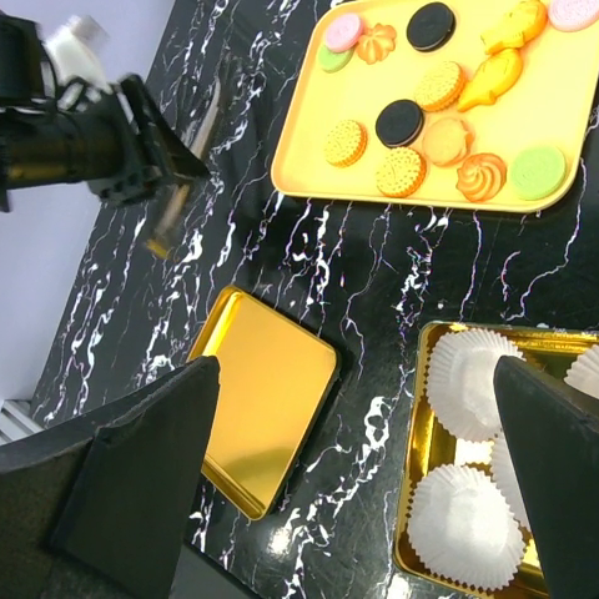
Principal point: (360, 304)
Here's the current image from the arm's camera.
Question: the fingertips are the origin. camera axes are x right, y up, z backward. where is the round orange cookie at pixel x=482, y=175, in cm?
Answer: (9.9, 12.3, -24.1)

